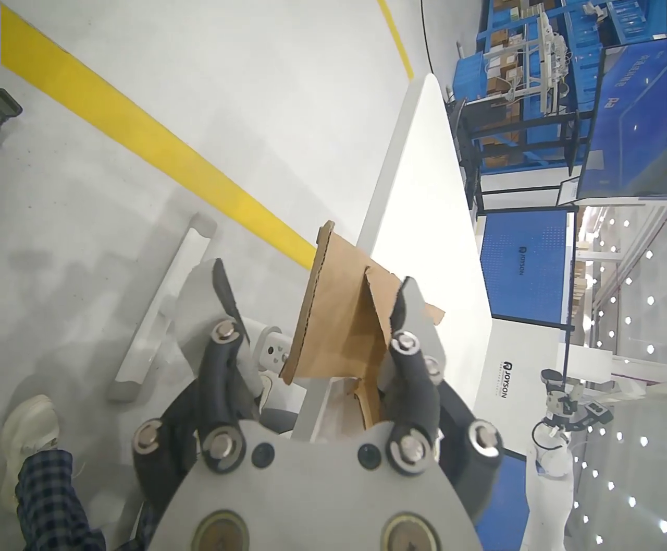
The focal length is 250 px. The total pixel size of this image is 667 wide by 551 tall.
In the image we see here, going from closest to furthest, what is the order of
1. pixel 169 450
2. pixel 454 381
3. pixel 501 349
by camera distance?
pixel 169 450 → pixel 454 381 → pixel 501 349

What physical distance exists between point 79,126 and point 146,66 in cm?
21.3

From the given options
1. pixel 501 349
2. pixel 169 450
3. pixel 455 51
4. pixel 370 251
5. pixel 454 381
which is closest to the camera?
pixel 169 450

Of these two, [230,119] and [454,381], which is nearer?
[454,381]

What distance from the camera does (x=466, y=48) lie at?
8.328 ft

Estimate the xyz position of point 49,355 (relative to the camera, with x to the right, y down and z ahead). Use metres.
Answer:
(-0.534, 0.149, 0.453)

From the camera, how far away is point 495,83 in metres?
2.29

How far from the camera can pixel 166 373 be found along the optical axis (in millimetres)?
615

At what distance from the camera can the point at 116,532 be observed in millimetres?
540

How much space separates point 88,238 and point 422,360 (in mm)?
661

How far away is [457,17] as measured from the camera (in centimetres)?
225.1

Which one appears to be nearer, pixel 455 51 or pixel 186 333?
pixel 186 333

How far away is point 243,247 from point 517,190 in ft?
11.06

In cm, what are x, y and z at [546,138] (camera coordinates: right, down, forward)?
(201.0, -125.2, 203.9)

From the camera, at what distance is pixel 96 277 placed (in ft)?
1.66

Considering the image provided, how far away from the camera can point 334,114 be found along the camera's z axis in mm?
1043

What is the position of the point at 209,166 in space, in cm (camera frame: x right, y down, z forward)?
(-29.7, -30.8, 66.6)

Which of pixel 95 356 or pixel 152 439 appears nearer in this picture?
pixel 152 439

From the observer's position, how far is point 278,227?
2.821ft

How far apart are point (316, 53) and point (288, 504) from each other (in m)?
1.28

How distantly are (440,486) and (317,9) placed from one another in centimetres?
140.5

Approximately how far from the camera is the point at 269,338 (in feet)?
1.07

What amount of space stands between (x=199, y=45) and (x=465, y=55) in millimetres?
3192
